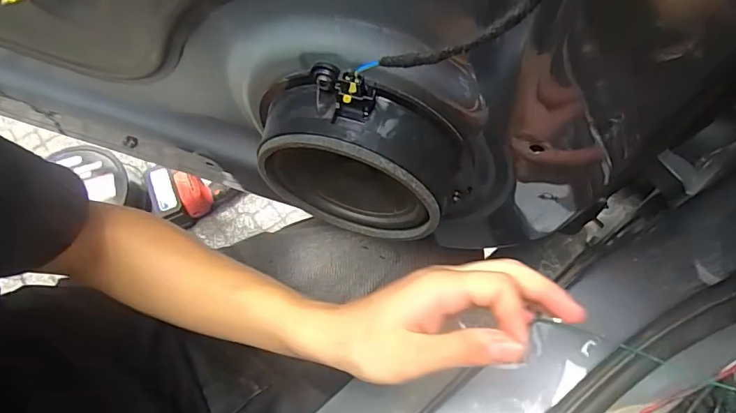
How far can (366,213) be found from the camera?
1.125 ft

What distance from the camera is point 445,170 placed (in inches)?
12.34

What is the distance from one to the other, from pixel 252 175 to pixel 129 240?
0.115m

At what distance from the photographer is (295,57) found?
10.13 inches

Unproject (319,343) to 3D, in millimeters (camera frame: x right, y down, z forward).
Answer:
(-30, 85, 290)

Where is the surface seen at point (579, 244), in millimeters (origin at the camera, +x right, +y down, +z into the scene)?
(256, 46, 563)

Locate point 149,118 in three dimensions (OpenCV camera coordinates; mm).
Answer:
(-191, -77, 406)

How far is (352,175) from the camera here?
0.312 metres

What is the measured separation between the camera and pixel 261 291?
324 millimetres

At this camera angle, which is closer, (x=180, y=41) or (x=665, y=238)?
(x=180, y=41)

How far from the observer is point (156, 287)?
1.210 ft

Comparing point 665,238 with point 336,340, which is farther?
point 665,238

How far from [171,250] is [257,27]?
0.199 m

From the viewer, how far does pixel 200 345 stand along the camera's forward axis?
45.0 centimetres

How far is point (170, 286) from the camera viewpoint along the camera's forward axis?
1.192 ft

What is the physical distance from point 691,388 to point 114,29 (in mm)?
519

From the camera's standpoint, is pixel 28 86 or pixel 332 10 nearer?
pixel 332 10

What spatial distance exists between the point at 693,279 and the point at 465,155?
0.703 feet

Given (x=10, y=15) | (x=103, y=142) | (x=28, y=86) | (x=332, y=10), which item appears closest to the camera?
(x=332, y=10)

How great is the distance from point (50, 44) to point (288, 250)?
0.281 m

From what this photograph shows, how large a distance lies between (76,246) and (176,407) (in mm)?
165

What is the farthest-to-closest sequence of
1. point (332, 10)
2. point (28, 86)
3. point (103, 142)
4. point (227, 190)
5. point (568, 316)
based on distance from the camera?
1. point (227, 190)
2. point (103, 142)
3. point (28, 86)
4. point (568, 316)
5. point (332, 10)

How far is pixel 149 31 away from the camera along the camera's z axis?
0.306 m
